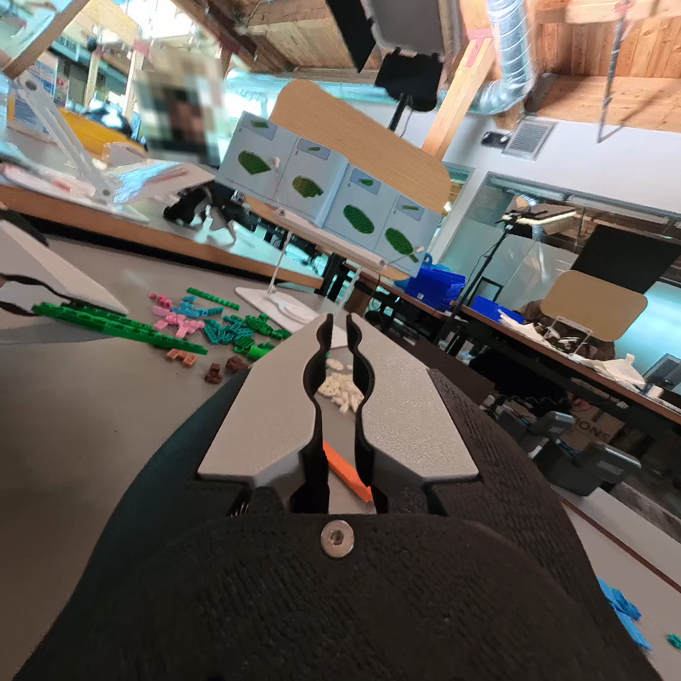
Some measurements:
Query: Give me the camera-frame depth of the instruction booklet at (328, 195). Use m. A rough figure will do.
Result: 0.48 metres.
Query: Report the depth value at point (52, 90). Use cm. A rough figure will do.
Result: 79 centimetres.
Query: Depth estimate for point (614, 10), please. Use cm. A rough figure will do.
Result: 183 centimetres.
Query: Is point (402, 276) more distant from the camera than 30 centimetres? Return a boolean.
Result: True
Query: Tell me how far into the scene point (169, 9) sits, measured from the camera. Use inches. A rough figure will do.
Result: 191 inches.
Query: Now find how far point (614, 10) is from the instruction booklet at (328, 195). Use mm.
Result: 2897 millimetres.
